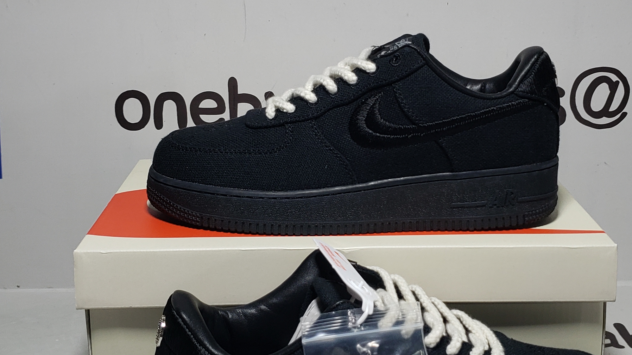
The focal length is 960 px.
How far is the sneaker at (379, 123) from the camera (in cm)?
67.2
